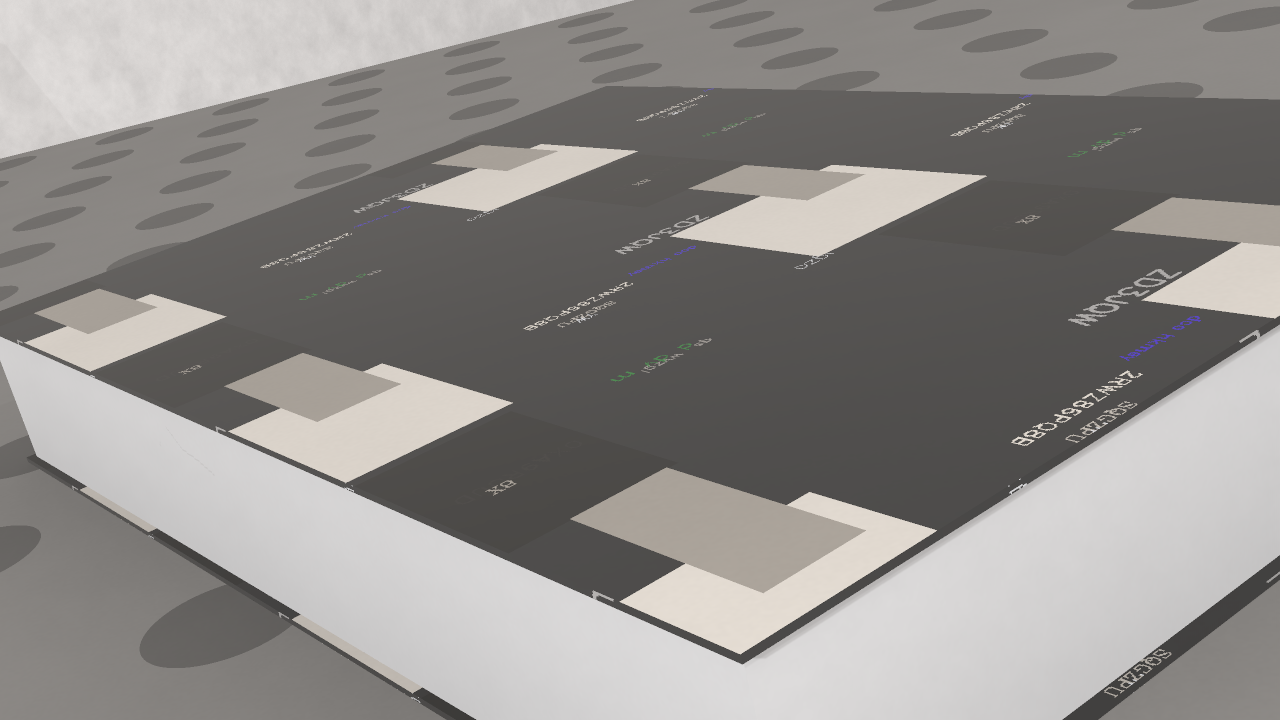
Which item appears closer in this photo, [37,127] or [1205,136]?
[1205,136]

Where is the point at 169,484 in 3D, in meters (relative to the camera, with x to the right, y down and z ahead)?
(-0.073, 0.019, 0.261)

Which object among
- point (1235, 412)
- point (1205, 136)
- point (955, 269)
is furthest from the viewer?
point (1205, 136)

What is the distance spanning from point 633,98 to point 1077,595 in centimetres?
22.8

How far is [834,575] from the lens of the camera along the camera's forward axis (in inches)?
5.85

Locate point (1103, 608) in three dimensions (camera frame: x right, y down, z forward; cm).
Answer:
(4.8, 2.6, 17.2)

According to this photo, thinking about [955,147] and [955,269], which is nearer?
[955,269]

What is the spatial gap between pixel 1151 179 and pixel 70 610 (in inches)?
6.79

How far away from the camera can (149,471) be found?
0.877 feet

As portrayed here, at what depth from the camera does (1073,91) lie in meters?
0.415

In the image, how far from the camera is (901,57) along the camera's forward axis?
501 mm

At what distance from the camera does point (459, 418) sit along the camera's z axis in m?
0.208

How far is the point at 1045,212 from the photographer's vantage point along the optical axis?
0.231m

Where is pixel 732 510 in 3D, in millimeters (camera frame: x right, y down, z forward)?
(9, 15, 166)

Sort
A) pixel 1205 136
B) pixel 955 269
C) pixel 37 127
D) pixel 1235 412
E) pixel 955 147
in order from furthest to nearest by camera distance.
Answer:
pixel 37 127 → pixel 955 147 → pixel 1205 136 → pixel 955 269 → pixel 1235 412

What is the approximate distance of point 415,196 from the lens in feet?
1.091

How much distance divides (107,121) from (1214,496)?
2802 mm

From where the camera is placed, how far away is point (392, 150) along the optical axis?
0.547 meters

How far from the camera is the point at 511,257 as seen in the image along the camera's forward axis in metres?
0.273

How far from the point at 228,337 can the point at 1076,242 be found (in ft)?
0.435

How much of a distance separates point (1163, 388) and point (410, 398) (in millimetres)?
97

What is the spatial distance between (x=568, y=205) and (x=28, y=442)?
128mm

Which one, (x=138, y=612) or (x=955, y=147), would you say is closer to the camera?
(x=138, y=612)
